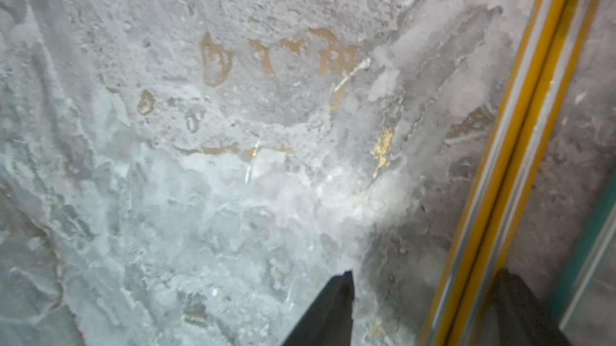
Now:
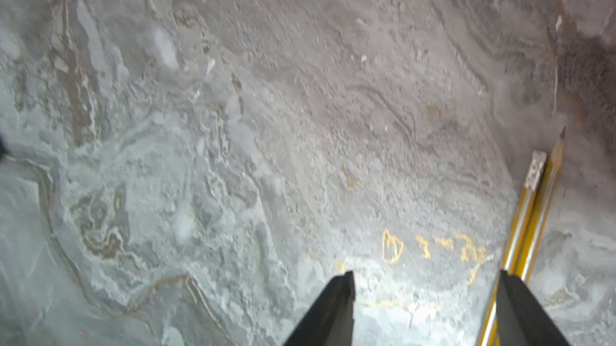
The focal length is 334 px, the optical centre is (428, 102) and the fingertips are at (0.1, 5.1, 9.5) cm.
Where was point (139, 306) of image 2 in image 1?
out of view
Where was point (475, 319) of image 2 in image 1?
[342, 164]
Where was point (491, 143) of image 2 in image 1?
out of view
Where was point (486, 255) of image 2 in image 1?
[359, 60]
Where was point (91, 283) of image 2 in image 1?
out of view
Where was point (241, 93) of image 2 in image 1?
out of view
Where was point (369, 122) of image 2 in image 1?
out of view
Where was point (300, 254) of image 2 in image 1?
[92, 85]
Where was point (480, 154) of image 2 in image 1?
out of view
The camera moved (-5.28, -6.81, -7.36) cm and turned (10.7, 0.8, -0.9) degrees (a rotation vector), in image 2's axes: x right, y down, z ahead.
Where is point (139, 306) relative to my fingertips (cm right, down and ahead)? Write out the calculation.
Same point in image 1: out of view, so can't triangulate
Depth by eye ≈ 21.5 cm
Right of the camera ≈ -18.6 cm
Down from the camera ≈ 12.3 cm
Offset = (right, down, depth) - fingertips = (-18.6, 12.3, 21.5) - (0.1, 5.1, 9.5) = (-18.7, 7.2, 12.0) cm
If I closed now, would that point be between the fingertips? no
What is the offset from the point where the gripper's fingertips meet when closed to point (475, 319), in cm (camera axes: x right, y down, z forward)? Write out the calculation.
Same point in image 1: (342, 164)
Lens distortion: small
Corrected for the turn = (342, 164) rotated by (-10.7, -0.8, 0.9) degrees = (331, 231)
Parallax in x = 331 - 475 = -144 px
Pixels from centre = 331 - 428 = -97 px
Depth = (focal length × move right - pixels from centre × move ahead) / parallax = (334 × (-5.28) - (-97) × (-7.36)) / (-144) = (-1763.52 - 713.92) / (-144) = -2477.44 / (-144) = 17.2 cm
Right of the camera ≈ 2.4 cm
Down from the camera ≈ 10.4 cm
Offset = (right, down, depth) - fingertips = (2.4, 10.4, 17.2) - (0.1, 5.1, 9.5) = (2.3, 5.3, 7.7) cm
If I closed now, would that point be between the fingertips? no
